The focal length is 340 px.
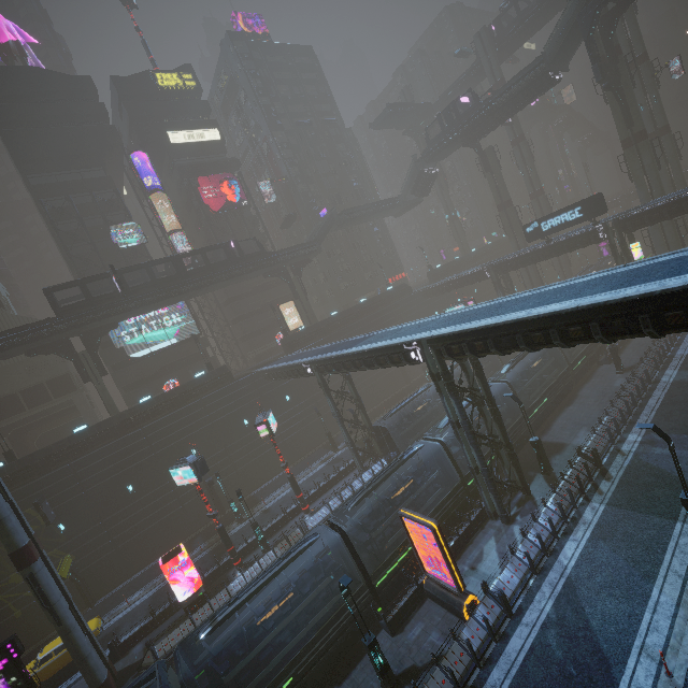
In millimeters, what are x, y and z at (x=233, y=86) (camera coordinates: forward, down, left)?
(61656, -46146, 19749)

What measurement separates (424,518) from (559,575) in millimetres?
6710

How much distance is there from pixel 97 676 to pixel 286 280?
1589 inches

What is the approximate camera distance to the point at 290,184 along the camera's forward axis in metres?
58.2

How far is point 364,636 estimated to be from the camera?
14.0 m

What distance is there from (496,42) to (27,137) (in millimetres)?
66392

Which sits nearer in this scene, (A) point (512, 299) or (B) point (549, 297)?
(B) point (549, 297)

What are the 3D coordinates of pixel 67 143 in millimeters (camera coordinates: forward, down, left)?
(42406, -24715, 34124)

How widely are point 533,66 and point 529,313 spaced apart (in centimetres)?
3976

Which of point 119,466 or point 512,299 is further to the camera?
point 119,466

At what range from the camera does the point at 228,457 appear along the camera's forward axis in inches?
1475

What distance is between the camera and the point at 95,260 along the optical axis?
43219 mm

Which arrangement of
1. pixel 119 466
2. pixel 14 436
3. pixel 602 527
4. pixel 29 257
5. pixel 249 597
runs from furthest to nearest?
pixel 29 257
pixel 14 436
pixel 119 466
pixel 602 527
pixel 249 597

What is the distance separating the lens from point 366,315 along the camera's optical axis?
165 feet

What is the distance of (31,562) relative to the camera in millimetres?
18422

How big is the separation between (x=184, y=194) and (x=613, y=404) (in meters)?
56.7

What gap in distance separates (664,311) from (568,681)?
13030 mm

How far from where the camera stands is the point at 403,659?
15.0 metres

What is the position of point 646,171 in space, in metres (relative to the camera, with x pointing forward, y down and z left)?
(37.94, -19.03, -33.37)

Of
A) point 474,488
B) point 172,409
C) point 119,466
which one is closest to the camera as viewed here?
point 474,488

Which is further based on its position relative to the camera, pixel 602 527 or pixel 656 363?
pixel 656 363

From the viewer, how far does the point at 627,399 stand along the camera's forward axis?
82.2 ft

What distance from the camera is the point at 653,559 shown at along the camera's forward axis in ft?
48.0
